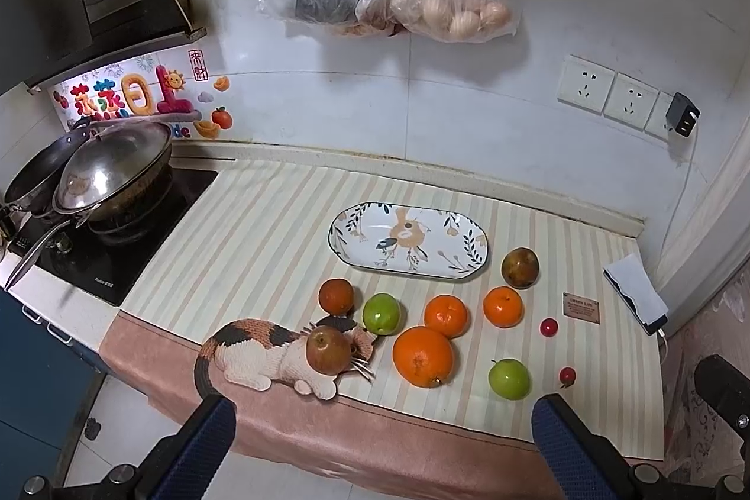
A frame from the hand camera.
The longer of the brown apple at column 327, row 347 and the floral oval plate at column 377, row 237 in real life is the floral oval plate.
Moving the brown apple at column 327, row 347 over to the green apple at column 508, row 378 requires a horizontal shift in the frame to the right.
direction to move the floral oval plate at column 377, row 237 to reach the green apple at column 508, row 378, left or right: right
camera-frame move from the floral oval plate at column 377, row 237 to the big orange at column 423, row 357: 6.2 cm right, 18.2 cm down and 17.1 cm back
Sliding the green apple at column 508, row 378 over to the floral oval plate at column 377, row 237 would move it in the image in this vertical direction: up.
